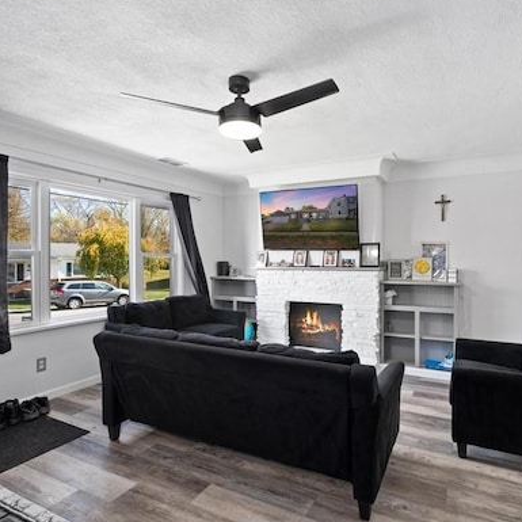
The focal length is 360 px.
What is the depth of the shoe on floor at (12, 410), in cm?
303.5
